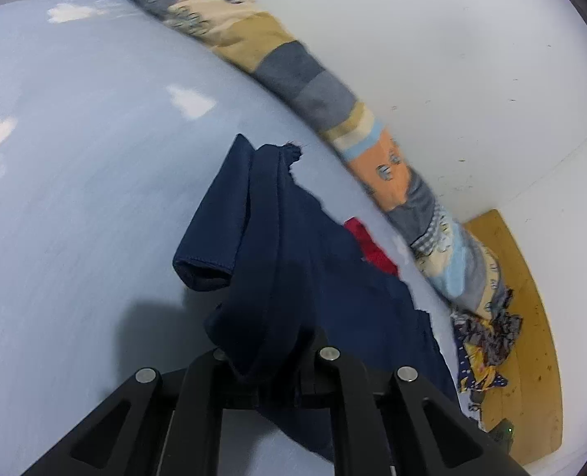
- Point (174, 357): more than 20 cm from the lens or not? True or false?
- False
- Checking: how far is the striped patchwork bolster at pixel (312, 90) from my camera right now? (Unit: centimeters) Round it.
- 47 cm
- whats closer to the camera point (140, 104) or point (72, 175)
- Point (72, 175)
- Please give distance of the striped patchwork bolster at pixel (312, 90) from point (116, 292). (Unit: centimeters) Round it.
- 51 cm
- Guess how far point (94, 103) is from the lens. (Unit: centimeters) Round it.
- 17 cm
